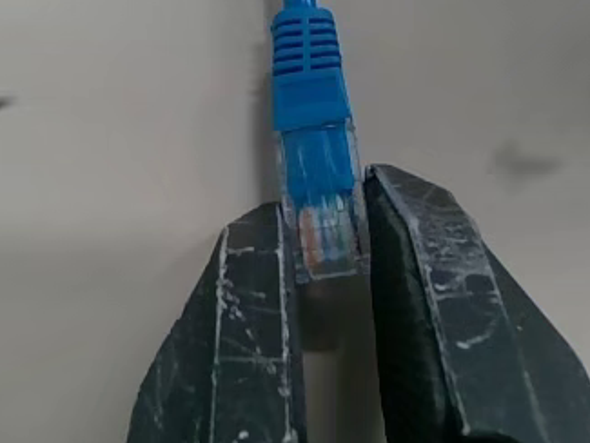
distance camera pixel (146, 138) 11.1 centimetres
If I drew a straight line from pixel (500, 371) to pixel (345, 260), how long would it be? 3.3 centimetres
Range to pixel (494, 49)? 11.5 centimetres
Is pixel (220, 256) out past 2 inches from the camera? yep
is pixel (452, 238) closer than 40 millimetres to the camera nope
